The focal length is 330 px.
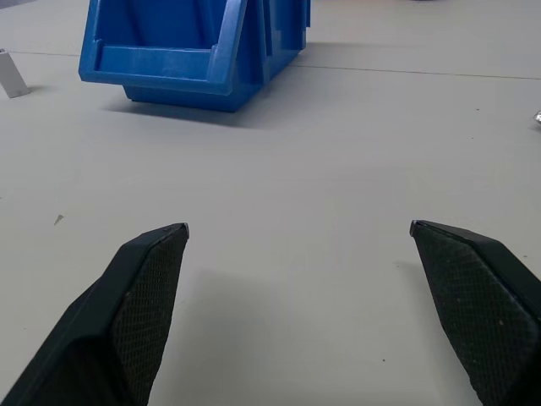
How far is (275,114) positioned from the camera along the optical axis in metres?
0.218

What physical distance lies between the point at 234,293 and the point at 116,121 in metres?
0.174

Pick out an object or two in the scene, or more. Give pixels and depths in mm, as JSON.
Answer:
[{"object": "bin", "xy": [194, 64], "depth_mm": 195}]

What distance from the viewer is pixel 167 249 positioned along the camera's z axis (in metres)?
0.084

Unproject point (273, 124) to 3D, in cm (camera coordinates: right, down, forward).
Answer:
(0.5, -5.0, 20.8)

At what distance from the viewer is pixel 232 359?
0.091 meters

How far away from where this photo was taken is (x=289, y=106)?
22.4 centimetres

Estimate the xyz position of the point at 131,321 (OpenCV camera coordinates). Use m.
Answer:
(-0.025, 0.022, 0.063)

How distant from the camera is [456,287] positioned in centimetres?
7.9

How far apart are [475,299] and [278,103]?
0.610ft

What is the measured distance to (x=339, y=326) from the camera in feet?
0.337

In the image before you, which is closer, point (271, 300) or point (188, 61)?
point (271, 300)

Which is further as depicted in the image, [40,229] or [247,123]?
[247,123]

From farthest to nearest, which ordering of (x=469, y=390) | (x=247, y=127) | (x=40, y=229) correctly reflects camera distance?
(x=247, y=127) → (x=40, y=229) → (x=469, y=390)

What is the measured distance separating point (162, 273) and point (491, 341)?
72 mm

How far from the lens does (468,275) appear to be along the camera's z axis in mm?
74

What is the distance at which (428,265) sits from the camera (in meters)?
0.092

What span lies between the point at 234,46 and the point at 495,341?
18.2 cm
